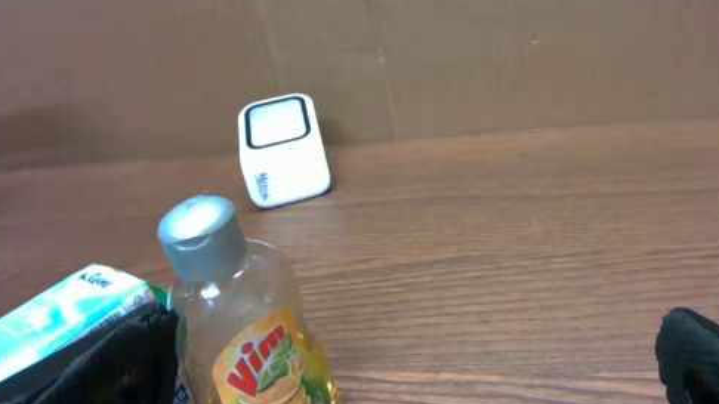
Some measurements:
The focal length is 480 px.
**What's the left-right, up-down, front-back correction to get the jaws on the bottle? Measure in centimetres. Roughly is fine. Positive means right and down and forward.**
[-8, 10, 8]

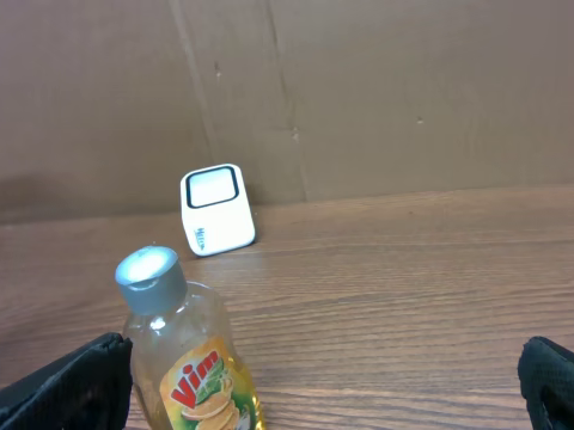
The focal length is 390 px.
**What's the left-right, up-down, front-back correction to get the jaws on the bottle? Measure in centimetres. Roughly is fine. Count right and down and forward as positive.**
[-8, 10, 8]

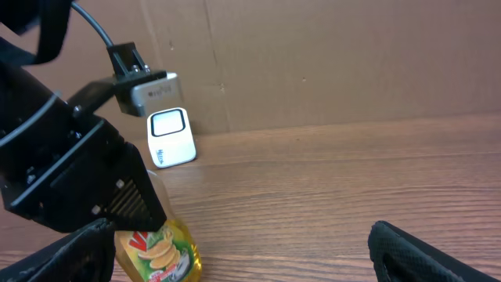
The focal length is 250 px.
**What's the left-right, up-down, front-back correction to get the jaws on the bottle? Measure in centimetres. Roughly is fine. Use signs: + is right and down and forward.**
[-8, 11, 8]

